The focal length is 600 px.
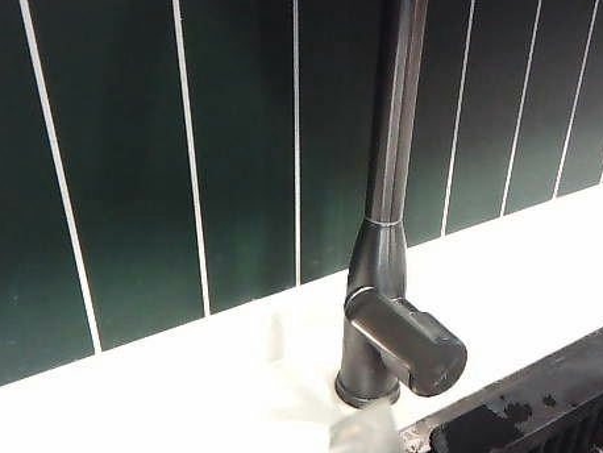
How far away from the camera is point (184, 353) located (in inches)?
16.27

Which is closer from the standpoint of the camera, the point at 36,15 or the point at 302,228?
the point at 36,15

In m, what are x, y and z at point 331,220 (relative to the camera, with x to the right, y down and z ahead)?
(0.023, -0.004, 0.455)

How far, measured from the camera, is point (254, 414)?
415 millimetres

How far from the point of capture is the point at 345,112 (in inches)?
16.64

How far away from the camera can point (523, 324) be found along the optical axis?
1.689ft

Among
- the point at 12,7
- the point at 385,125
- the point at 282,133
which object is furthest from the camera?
the point at 282,133

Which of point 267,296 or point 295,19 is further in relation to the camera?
point 267,296

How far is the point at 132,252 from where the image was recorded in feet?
1.224

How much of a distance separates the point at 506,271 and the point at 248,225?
300 millimetres

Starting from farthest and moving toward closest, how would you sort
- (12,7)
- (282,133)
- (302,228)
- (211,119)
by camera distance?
1. (302,228)
2. (282,133)
3. (211,119)
4. (12,7)

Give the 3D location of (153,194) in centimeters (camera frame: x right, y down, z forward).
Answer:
(-9.0, -2.0, 36.6)

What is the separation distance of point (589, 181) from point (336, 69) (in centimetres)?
36.4

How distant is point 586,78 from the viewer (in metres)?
0.560

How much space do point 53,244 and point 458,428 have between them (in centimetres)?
28.3

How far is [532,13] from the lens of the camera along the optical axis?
0.488 metres

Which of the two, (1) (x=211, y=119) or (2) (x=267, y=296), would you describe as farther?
(2) (x=267, y=296)

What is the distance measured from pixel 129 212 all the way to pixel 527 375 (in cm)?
31.3

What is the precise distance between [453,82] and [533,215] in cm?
19.1

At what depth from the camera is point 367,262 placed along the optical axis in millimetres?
377

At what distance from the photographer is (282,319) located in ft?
1.474

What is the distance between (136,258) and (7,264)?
0.073 meters

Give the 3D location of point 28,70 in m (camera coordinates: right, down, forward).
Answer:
(-0.136, -0.077, 0.304)
